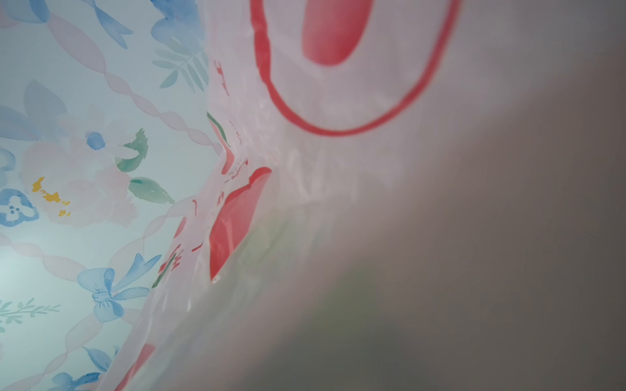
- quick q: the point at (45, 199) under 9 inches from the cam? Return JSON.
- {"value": false}
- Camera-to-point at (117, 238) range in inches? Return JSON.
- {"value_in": 18.4}
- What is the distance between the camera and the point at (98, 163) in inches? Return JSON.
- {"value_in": 16.4}
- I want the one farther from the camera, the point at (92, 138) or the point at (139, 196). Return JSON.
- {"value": "point at (139, 196)"}
